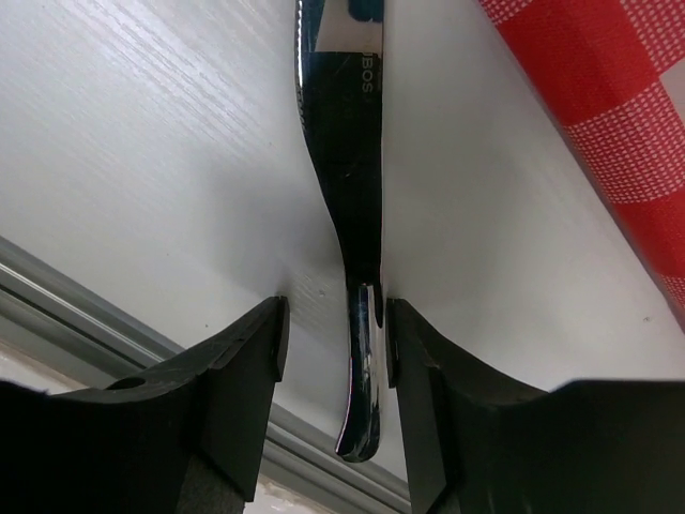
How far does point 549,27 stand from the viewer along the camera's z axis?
0.283ft

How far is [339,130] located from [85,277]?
0.108 meters

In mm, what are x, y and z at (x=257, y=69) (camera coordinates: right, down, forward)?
(-24, -48, 107)

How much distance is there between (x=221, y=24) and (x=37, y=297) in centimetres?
12.6

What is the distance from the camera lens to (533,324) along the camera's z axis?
152mm

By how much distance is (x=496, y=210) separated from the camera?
12.6 cm

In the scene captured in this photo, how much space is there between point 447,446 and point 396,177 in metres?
0.077

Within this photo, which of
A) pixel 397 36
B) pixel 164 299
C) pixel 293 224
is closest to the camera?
pixel 397 36

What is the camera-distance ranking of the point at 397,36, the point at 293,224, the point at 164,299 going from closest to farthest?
the point at 397,36
the point at 293,224
the point at 164,299

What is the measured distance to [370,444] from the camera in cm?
18.0

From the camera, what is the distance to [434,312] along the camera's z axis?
0.492 ft

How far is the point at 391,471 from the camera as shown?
8.27 inches

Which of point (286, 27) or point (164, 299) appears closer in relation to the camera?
point (286, 27)

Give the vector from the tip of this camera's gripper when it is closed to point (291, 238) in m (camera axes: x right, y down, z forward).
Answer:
(-0.014, -0.024, -0.013)

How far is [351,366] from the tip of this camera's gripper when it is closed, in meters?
0.028

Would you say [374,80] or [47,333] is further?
[47,333]

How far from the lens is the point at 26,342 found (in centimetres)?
16.5

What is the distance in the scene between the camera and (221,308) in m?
0.155

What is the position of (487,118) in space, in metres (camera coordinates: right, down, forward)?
(0.036, -0.036, 0.111)

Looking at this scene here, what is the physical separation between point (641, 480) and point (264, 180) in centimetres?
11.3

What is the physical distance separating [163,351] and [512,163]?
14.8 cm

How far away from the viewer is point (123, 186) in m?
0.129

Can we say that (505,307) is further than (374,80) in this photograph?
Yes

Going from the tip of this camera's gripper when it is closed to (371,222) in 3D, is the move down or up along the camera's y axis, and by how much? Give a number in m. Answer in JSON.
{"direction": "up", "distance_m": 0.029}

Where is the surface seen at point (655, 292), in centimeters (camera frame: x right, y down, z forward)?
(10.3, 1.3, 14.1)

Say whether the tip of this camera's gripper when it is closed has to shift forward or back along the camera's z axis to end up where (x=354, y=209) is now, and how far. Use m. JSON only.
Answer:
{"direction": "back", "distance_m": 0.024}

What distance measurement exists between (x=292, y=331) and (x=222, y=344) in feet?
0.199
